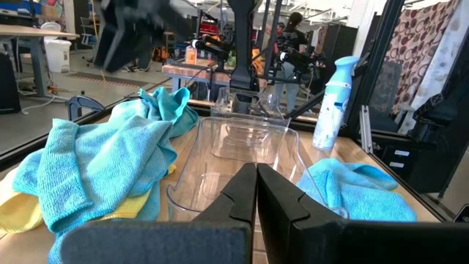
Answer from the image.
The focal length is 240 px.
If someone blew on the yellow towel at pixel column 20, row 209 from the side facing the middle of the photo, which way would it drift in the image, right or left? Answer: Left.
A vertical line starts at the photo's centre and slides sideways. To cross the yellow towel at pixel column 20, row 209 before reaching a side edge, which way should it slide, left or right? Answer: Left.
If the frame stays fixed, which way must the picture move to put the light-blue towel at pixel column 355, row 186 in the centre, right or left? Answer: Left.
